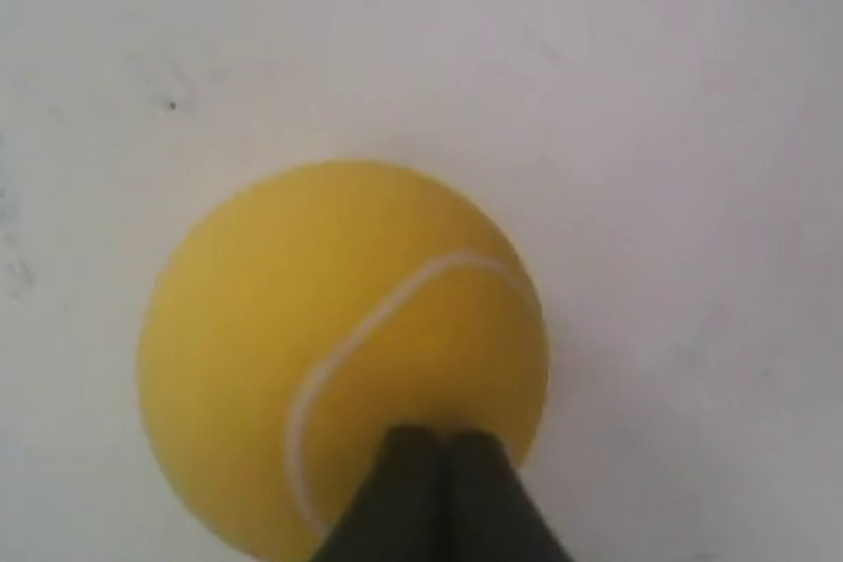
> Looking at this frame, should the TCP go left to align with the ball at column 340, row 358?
yes
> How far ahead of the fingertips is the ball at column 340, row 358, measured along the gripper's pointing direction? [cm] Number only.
1
